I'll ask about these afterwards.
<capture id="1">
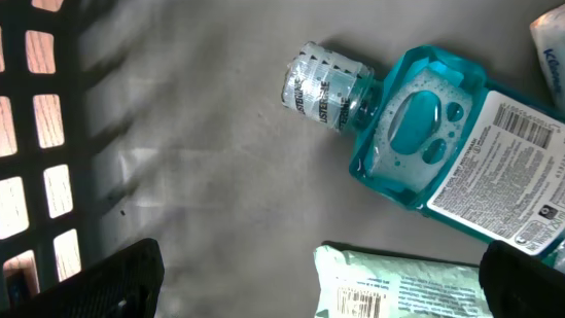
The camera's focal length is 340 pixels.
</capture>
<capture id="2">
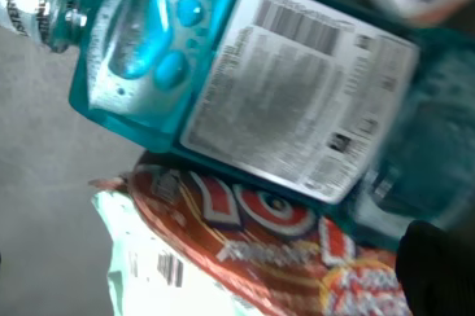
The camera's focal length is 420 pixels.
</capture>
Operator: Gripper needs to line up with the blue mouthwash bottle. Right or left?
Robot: right
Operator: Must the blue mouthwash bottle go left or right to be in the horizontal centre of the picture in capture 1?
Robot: left
